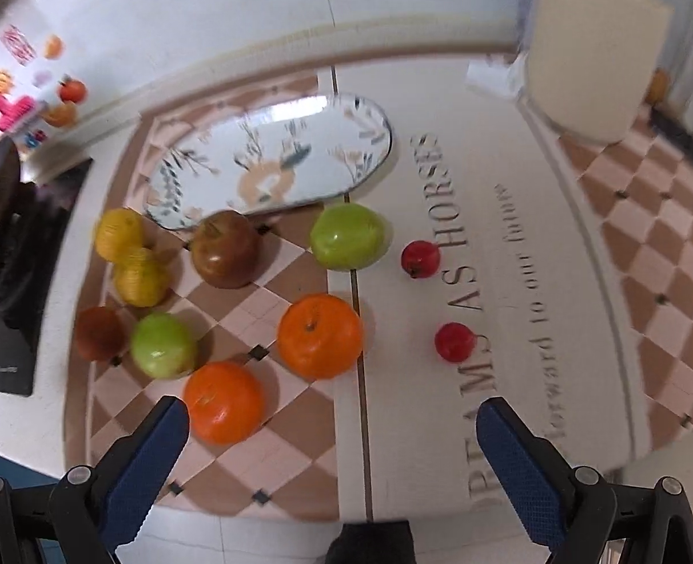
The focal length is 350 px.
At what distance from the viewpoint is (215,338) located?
0.298m

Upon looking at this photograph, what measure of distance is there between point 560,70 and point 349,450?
40.6cm

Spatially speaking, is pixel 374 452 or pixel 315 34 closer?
pixel 374 452

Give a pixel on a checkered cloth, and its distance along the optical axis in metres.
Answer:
[242,460], 0.251 metres

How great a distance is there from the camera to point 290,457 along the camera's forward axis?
248 mm

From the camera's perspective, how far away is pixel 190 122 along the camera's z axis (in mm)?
440

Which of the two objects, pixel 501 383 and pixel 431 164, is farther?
pixel 431 164

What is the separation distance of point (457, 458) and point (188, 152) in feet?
1.422

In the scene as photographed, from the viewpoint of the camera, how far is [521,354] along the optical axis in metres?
0.251

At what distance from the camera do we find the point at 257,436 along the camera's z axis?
258mm

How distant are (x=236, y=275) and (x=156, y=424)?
218 millimetres

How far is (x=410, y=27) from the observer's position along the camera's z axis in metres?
0.407

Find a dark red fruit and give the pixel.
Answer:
(100, 332)

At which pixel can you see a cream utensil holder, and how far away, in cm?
(590, 65), 23.0 cm

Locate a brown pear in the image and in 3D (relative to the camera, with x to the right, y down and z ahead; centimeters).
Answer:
(225, 249), at (-9.9, -2.7, 27.9)

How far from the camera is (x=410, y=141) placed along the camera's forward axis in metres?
0.353

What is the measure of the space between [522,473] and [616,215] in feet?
1.090

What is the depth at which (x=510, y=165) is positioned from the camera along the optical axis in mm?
323

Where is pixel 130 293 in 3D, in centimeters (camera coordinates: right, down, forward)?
(-20.4, 0.9, 29.1)

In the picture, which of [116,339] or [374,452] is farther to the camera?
[116,339]

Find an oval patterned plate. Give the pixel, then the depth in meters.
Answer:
(271, 162), 0.361 meters

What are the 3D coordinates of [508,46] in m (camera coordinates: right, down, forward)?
(0.250, -0.362, 0.410)
